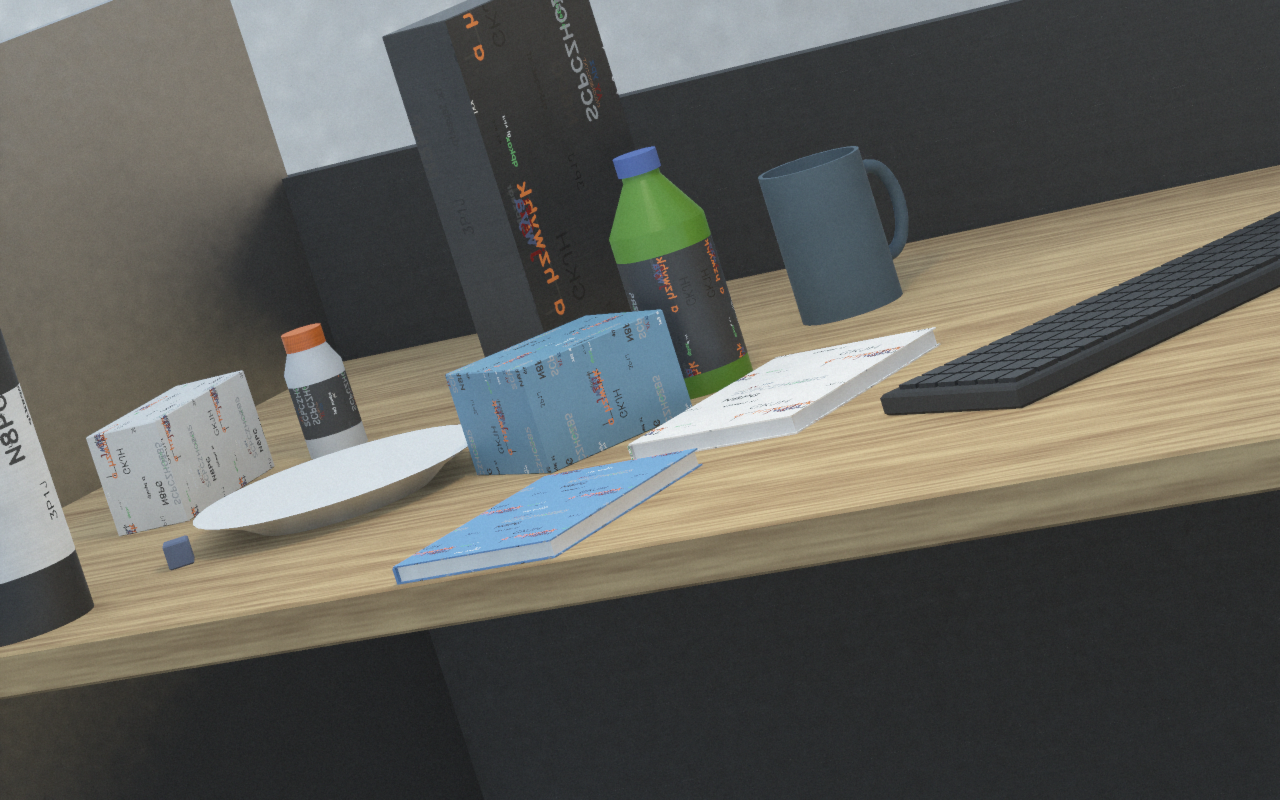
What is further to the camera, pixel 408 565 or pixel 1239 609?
pixel 1239 609

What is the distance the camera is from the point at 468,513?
2863mm

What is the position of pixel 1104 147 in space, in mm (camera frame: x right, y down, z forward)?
(340, -185, 3286)

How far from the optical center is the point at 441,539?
2.741 metres

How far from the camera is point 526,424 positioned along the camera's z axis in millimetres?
2913

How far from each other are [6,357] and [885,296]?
2.068ft

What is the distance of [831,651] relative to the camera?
11.633 ft

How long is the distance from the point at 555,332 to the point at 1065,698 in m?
0.648

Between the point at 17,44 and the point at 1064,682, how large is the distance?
3.084 ft

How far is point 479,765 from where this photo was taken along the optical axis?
3764 mm

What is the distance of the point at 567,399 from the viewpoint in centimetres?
291.7

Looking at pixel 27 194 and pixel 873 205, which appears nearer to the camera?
pixel 873 205

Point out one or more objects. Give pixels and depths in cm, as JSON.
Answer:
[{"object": "plate", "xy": [337, 484], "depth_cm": 309.4}]

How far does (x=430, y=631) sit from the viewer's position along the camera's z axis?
374.7cm

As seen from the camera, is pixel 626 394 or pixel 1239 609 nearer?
pixel 626 394

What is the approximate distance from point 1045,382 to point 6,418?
69.4 centimetres

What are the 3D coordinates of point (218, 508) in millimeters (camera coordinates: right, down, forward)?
(-288, 74, 3068)

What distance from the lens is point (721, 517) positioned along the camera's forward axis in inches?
102.52
